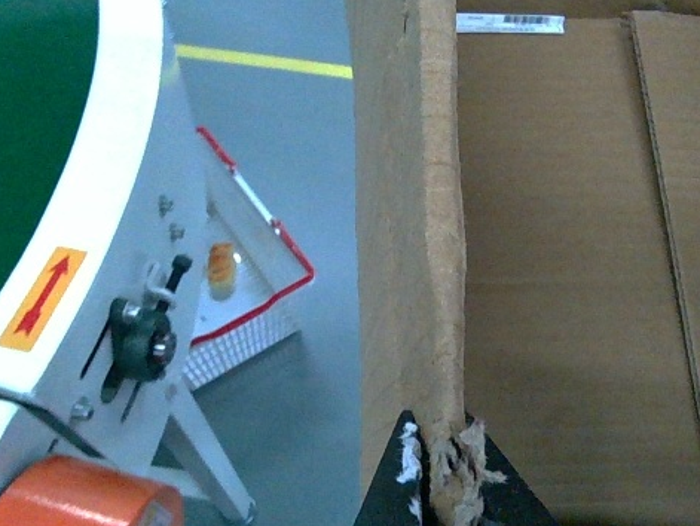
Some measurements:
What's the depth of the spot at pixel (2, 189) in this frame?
The spot at pixel (2, 189) sits about 51.9 cm away.
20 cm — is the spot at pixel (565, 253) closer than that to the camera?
no
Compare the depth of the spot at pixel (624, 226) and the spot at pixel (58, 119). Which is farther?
The spot at pixel (58, 119) is the farther one.
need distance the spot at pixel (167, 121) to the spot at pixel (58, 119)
Around 9.6 cm, point to point.
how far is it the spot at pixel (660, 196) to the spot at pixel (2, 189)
My estimate is 50.0 cm.
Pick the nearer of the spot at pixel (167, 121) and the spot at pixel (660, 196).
I'd say the spot at pixel (660, 196).
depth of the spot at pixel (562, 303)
It's 27.3 cm away.
